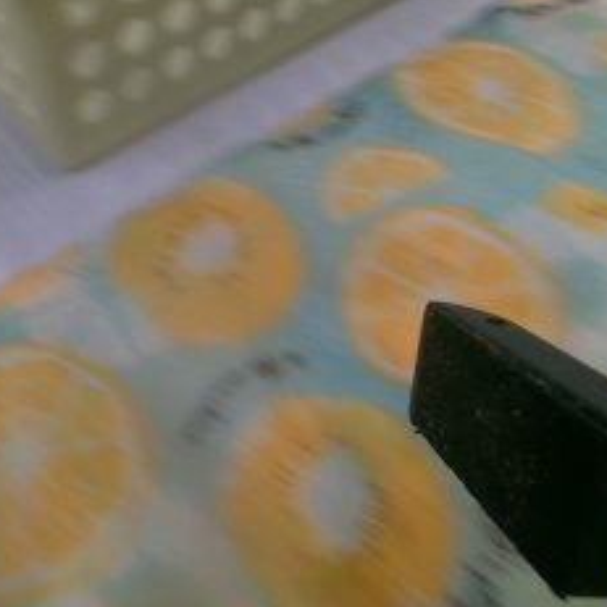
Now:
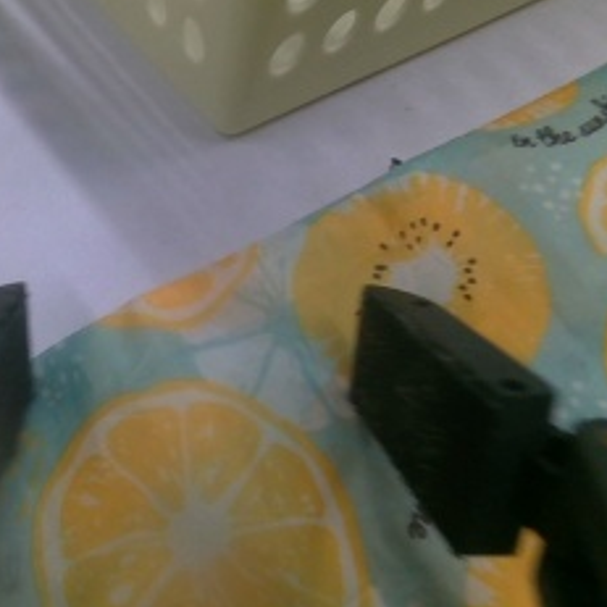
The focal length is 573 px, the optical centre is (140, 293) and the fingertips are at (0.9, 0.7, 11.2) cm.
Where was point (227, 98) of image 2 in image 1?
[60, 143]
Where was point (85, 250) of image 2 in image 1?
out of view
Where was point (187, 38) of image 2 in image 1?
[23, 101]
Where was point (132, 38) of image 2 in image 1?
out of view
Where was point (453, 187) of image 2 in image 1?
[228, 185]
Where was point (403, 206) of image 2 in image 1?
[190, 202]
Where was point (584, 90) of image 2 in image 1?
[333, 106]
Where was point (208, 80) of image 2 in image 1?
[44, 130]
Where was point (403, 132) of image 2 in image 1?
[207, 150]
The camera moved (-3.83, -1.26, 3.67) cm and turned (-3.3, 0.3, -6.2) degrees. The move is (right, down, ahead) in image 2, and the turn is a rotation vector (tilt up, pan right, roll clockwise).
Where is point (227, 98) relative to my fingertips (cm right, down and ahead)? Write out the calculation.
In image 1: (60, 143)
Lens distortion: small
Without the rotation = (60, 143) rotated by (3.3, -0.3, 6.2) degrees = (74, 99)
Shift in x = 74 − 227 = -153 px
Pixels from centre = 74 − 140 = -66 px
Depth = (focal length × move right − pixels from centre × move ahead) ÷ shift = (573 × (-3.83) − (-66) × 3.67) ÷ (-153) = (-2194.59 − (-242.22)) ÷ (-153) = -1952.37 ÷ (-153) = 12.8 cm
Right of the camera = (x − centre x) × depth ÷ focal length = (227 − 140) × 12.8 ÷ 573 = 1.9 cm
Down from the camera = (y − centre y) × depth ÷ focal length = (98 − 293) × 12.8 ÷ 573 = -4.4 cm
From the fingertips = (right, down, depth) − fingertips = (1.9, -4.4, 12.8) − (0.9, 0.7, 11.2) = (1.0, -5.1, 1.6) cm
Would the fingertips close on that exact spot? no
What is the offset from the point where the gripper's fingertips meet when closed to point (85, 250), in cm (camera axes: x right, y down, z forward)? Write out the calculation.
In image 1: out of view, so can't triangulate
Depth ≈ 12.2 cm
Right of the camera = (x − centre x) × depth ÷ focal length = (85 − 140) × 12.2 ÷ 573 = -1.2 cm
Down from the camera = (y − centre y) × depth ÷ focal length = (250 − 293) × 12.2 ÷ 573 = -0.9 cm
From the fingertips = (right, down, depth) − fingertips = (-1.2, -0.9, 12.2) − (0.9, 0.7, 11.2) = (-2.1, -1.6, 1.0) cm
Would the fingertips close on that exact spot? maybe
